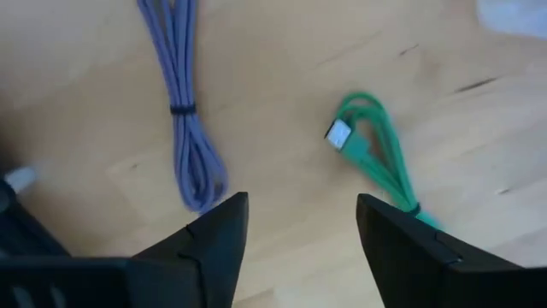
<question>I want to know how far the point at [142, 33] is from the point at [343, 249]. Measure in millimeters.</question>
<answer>~194 mm</answer>
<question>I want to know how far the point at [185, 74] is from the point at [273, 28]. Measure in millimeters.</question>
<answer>~52 mm</answer>
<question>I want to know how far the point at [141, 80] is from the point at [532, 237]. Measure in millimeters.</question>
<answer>~314 mm</answer>
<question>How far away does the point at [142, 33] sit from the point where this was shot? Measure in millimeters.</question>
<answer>~142 mm</answer>
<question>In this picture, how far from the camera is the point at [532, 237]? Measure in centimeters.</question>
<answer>~22.6 cm</answer>
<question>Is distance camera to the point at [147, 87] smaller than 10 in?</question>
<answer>yes</answer>
